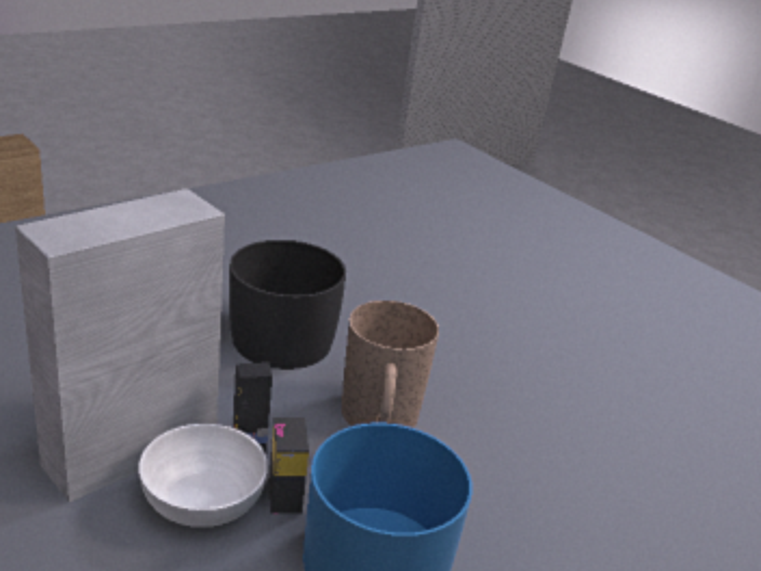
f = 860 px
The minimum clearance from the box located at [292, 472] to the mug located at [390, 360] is 7.0 cm.
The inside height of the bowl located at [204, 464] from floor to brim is 3.5 cm.
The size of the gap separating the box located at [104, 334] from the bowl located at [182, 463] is 0.7 cm.
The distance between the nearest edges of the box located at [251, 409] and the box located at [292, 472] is 2.5 cm.
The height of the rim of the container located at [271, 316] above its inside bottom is 8.5 cm.
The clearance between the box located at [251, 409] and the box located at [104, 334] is 1.8 cm.
